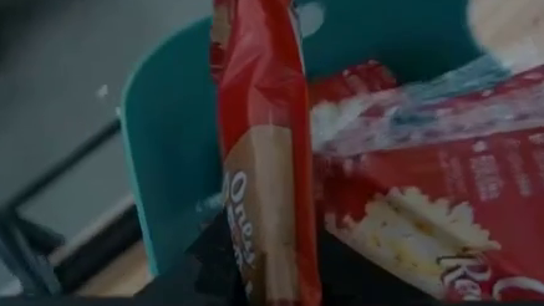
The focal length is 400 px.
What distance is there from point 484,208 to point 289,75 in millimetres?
122

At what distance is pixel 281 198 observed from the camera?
0.064 meters

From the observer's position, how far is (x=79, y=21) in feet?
6.169

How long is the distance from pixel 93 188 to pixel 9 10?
1.447 metres

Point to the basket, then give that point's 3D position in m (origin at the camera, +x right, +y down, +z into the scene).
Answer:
[199,162], at (-0.044, 0.006, 0.239)

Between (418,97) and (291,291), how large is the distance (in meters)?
0.157

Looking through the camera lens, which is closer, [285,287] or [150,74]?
[285,287]

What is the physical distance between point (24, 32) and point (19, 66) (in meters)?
0.271

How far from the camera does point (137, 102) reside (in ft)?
0.640

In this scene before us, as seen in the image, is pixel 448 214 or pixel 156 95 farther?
pixel 156 95

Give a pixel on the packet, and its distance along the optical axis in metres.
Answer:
(267, 287), 0.063 metres

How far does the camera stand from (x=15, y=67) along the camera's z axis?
5.840 ft

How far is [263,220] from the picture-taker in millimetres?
63

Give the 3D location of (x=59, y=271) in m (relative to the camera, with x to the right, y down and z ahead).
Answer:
(-0.138, 0.077, 0.247)

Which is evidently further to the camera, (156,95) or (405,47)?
(405,47)

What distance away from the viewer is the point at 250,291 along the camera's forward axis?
2.63 inches

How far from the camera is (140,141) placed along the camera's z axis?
0.628 ft

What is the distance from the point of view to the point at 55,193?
1.360 meters

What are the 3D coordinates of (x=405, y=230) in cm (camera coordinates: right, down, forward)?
(4.9, 2.9, 15.8)
